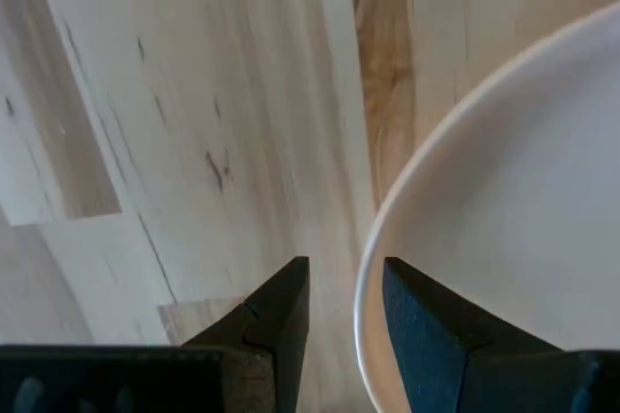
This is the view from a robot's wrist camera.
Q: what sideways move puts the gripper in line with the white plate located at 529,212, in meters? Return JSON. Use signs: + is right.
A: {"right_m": 0.061}
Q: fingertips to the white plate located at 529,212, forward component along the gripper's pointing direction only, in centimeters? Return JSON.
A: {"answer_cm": 2.0}
